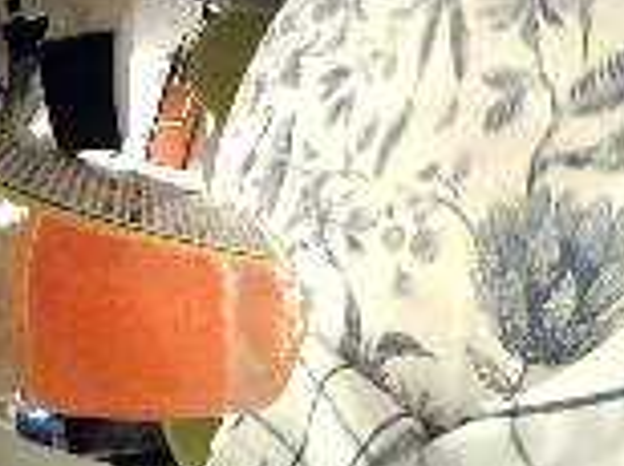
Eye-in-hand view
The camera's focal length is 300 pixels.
**I'd like to know which is nearer the camera: the spot at pixel 431,79 or the spot at pixel 237,459.**
the spot at pixel 431,79

**What's the z-distance of the spot at pixel 492,362 from the camera (centimetres)? No need to be exact. Write numbers in words.**
twelve centimetres

**Which one is closer up, the spot at pixel 621,399 or the spot at pixel 536,326?**
the spot at pixel 621,399

**Depth reading at the spot at pixel 407,99 (centimetres)? No need to be exact. Write numbers in words.**
twenty centimetres

